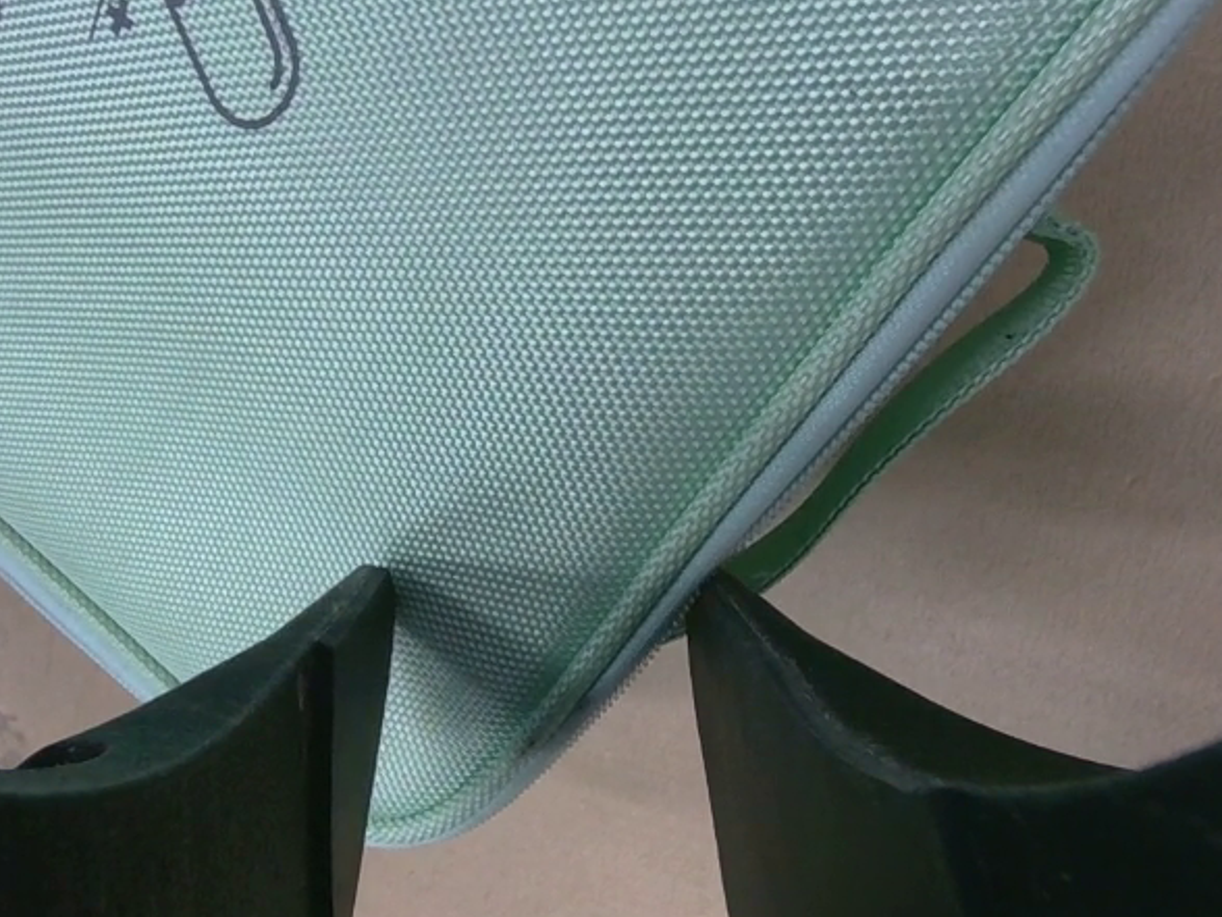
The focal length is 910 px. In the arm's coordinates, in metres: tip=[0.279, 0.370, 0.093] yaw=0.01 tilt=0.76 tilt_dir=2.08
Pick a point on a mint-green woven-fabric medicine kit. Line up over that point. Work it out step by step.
Mint-green woven-fabric medicine kit: pixel (289, 277)
Spot straight below the gripper: (539, 581)
Offset right in the picture ≈ -0.034 m
Offset up in the picture ≈ 0.049 m
Picture right, in the arm's axes = (cos(yaw), sin(yaw)) = (cos(0.01), sin(0.01)) = (1.000, 0.010)
Picture up, in the arm's axes = (-sin(yaw), cos(yaw)) = (-0.010, 1.000)
Move = offset right × picture right + offset up × picture up = -0.034 × (1.000, 0.010) + 0.049 × (-0.010, 1.000) = (-0.034, 0.049) m
New position = tip + move = (0.279, 0.370) + (-0.034, 0.049) = (0.245, 0.419) m
Distance to move = √((-0.034)² + 0.049²) = 0.060 m
Lined up before the move (within 0.02 m)? 0.060 ≥ 0.02, so no
